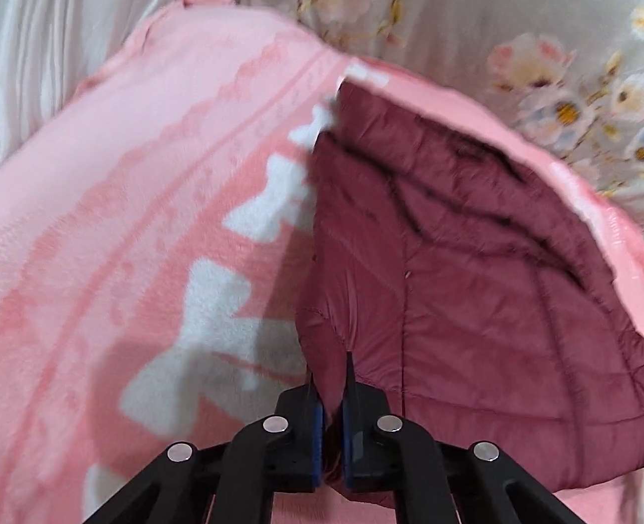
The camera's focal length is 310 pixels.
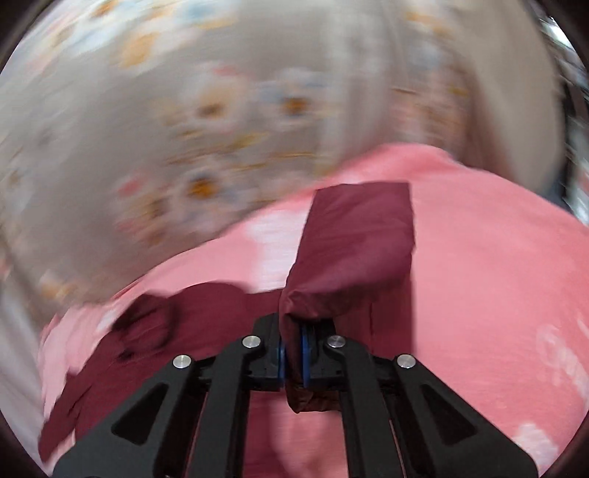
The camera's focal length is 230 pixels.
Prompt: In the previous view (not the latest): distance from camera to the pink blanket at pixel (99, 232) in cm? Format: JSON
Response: {"estimate_cm": 19.7}

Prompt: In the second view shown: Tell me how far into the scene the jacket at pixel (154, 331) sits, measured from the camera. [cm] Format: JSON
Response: {"estimate_cm": 39.3}

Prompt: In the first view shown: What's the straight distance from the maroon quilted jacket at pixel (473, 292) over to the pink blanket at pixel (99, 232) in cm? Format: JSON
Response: {"estimate_cm": 30.2}

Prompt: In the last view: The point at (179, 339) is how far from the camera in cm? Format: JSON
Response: {"estimate_cm": 34.1}

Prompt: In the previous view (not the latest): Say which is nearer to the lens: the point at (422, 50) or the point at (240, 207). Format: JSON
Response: {"estimate": "point at (240, 207)"}

